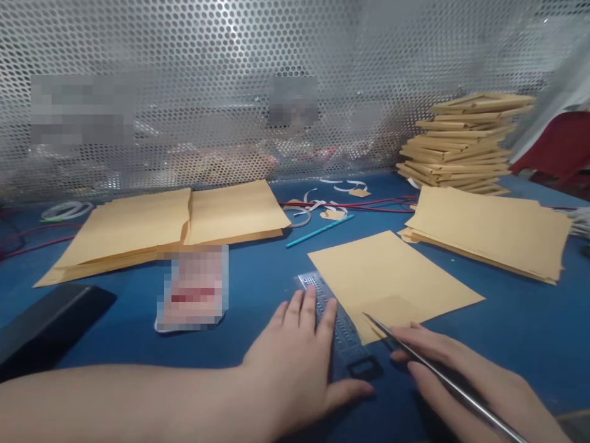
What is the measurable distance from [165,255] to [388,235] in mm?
400

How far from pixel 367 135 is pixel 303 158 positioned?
0.827 feet

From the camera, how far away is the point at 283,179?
1.974ft

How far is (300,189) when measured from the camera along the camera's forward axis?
55.4 cm

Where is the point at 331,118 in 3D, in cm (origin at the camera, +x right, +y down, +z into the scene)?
(17.3, -65.0, 92.7)

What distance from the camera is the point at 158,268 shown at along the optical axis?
34.0cm

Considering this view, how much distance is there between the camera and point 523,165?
1589 mm

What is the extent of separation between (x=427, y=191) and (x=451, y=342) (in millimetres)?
389

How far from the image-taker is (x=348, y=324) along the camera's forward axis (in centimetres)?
24.9

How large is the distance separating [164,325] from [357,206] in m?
0.429

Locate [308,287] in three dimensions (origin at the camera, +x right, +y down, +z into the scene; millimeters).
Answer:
(19, 126, 291)

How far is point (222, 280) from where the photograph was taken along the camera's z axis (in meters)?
0.283

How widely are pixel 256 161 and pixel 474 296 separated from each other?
639 millimetres

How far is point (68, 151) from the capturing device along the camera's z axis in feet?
2.150

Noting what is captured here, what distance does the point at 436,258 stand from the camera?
1.082ft

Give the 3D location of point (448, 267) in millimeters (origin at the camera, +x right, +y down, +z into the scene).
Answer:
(238, 94, 314)

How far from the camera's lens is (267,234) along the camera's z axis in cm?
38.1

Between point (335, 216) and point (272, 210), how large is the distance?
144 millimetres
